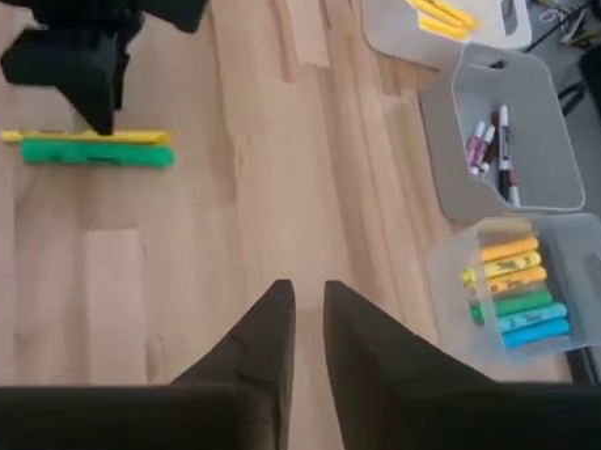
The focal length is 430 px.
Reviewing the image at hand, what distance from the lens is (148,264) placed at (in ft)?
1.147

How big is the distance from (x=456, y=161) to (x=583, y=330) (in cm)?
24.3

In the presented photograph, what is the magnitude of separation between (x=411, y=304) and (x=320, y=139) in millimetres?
199

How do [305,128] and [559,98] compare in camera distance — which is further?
[559,98]

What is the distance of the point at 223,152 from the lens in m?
0.408

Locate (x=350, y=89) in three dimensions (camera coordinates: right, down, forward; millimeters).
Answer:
(57, -158, 500)

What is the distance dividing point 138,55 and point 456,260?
1.217 ft

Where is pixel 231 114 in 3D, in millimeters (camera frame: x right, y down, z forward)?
(-70, -111, 424)

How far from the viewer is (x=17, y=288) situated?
30.5 cm

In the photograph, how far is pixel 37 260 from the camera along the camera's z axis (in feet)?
1.035

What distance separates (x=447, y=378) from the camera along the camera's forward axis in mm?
62

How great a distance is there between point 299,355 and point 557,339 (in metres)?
0.321

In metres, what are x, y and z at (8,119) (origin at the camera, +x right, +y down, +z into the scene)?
(-0.242, -0.087, 0.334)

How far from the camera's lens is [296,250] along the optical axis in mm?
412

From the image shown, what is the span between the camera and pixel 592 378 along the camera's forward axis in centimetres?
51.2

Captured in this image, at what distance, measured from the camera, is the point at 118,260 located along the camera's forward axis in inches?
13.41

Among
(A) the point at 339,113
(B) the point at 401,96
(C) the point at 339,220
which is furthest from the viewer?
(B) the point at 401,96

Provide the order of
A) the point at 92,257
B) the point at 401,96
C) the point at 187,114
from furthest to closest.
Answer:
the point at 401,96 → the point at 187,114 → the point at 92,257

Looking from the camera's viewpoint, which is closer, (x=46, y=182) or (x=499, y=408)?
(x=499, y=408)

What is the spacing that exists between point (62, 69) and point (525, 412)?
254 millimetres

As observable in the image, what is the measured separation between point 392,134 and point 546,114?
19.3 centimetres

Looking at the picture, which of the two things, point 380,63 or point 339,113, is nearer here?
point 339,113

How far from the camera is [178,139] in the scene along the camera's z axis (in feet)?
1.287
